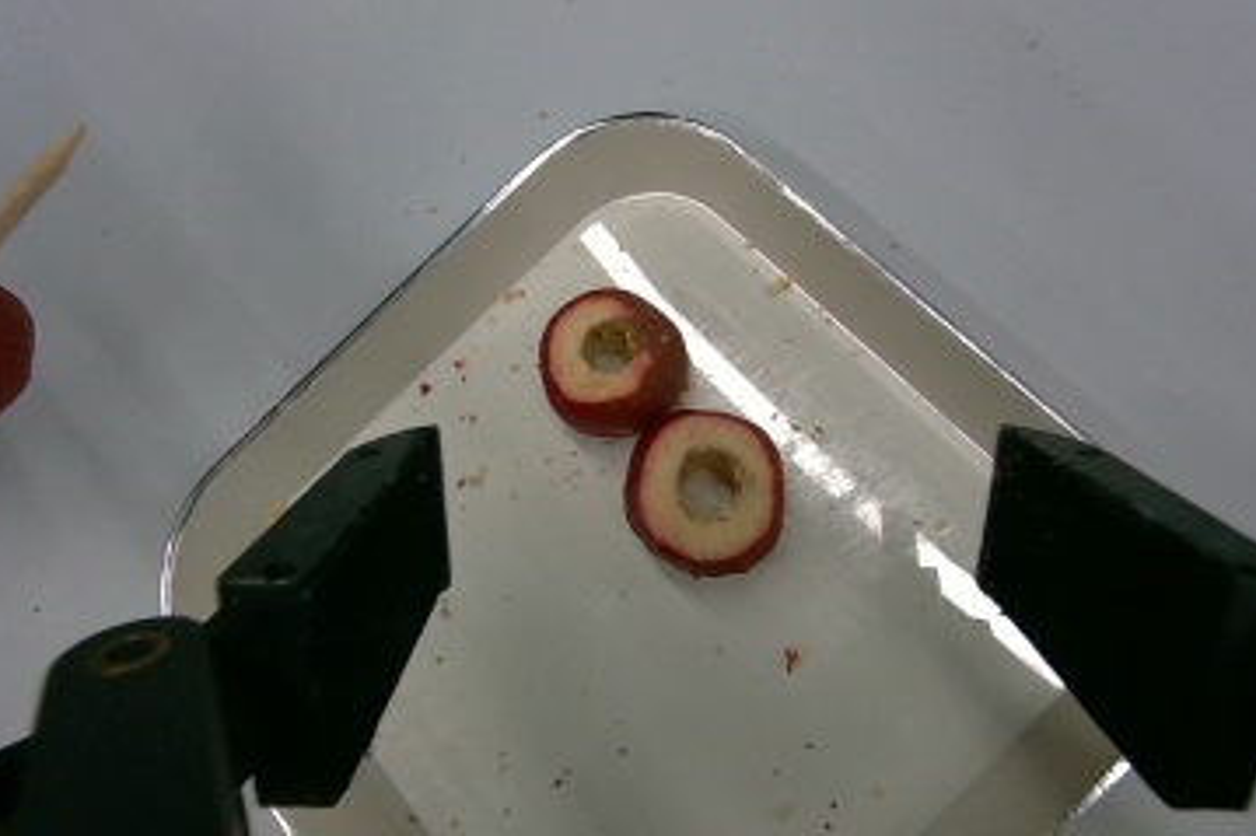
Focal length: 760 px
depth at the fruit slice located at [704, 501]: 13.6 cm.
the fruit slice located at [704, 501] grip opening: 2.7 cm.
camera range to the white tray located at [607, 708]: 14.7 cm.
